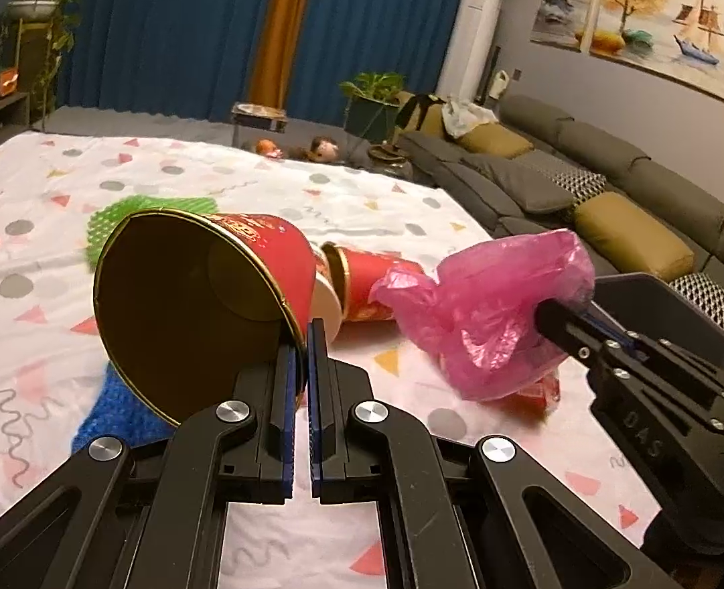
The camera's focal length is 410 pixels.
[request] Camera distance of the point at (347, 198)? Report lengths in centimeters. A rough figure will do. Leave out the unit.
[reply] 56
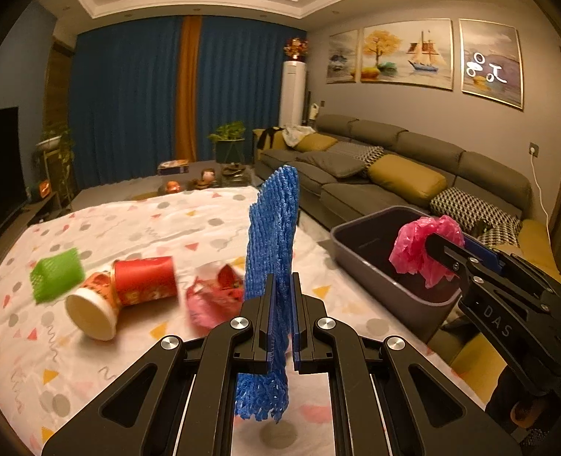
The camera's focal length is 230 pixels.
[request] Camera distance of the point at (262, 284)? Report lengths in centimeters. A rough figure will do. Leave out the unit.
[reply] 12
